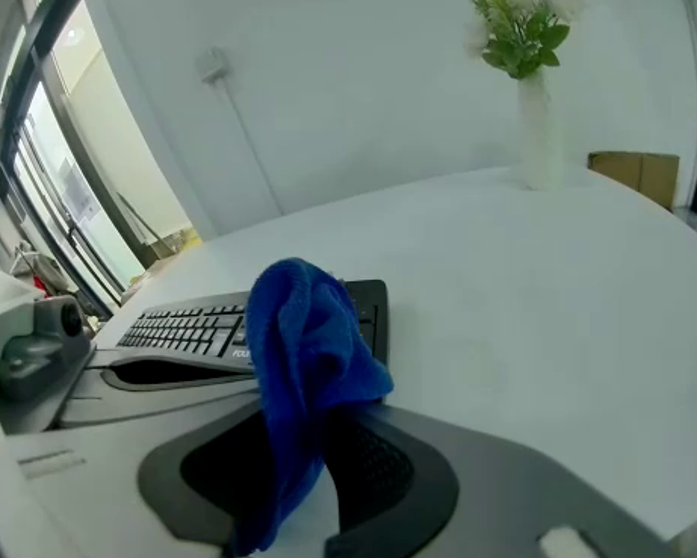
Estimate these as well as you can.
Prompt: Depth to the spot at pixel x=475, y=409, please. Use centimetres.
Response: 13.7

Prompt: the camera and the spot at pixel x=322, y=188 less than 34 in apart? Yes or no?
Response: yes

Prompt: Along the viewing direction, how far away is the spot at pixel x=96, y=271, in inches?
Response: 54.9

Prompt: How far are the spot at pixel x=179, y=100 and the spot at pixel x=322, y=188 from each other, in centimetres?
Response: 57.1

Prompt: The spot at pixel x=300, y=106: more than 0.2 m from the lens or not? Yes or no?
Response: yes

